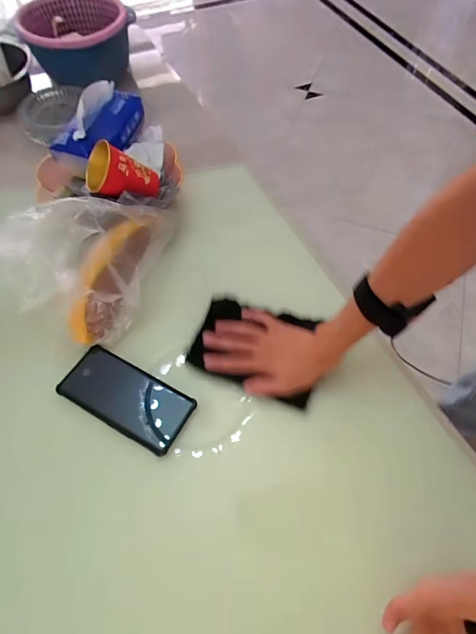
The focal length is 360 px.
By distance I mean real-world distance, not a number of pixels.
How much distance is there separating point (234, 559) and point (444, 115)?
5.824ft

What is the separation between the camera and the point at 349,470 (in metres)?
0.60

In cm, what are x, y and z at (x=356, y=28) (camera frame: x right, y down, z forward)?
(61.6, -147.3, 192.6)

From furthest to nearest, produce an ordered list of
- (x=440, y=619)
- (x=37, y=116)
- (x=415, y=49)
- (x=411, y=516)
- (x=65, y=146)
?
(x=415, y=49)
(x=37, y=116)
(x=65, y=146)
(x=411, y=516)
(x=440, y=619)

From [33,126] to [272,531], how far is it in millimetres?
846

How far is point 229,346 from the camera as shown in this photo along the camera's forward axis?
19.29 inches

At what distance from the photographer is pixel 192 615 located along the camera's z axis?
0.47 meters

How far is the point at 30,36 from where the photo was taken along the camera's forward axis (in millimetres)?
741

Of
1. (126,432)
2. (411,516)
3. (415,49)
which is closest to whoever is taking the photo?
(126,432)

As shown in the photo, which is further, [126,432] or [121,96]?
[121,96]

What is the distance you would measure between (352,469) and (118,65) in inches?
37.56

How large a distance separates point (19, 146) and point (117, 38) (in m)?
0.32

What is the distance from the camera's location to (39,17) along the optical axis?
81.1 cm

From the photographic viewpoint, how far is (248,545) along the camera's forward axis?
21.75 inches

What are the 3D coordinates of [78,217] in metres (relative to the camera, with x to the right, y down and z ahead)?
(-0.192, -0.118, 0.461)

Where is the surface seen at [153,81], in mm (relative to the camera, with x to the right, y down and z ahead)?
(-422, -1190, 1948)

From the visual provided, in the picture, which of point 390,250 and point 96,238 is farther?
point 96,238

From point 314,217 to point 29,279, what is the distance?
0.95 meters

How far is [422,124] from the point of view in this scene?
1467mm

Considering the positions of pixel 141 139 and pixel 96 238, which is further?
pixel 141 139

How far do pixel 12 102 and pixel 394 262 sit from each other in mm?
838

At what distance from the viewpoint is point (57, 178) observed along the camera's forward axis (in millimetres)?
652

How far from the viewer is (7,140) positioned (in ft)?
2.79
